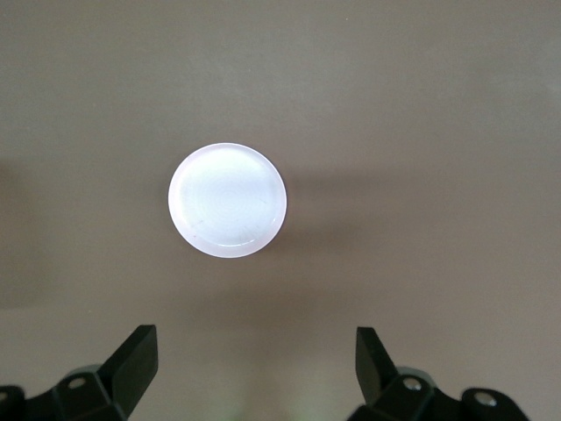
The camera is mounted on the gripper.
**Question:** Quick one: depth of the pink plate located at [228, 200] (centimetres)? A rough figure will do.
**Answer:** 55 centimetres

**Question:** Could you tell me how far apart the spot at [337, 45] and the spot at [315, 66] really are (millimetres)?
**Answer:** 45 millimetres

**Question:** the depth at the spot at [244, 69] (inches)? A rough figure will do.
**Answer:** 20 inches

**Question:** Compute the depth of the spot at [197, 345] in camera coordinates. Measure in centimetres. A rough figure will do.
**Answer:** 61 centimetres

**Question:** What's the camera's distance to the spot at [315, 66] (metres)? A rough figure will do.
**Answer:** 0.51 metres

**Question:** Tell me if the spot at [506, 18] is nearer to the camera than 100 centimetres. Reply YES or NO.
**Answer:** YES

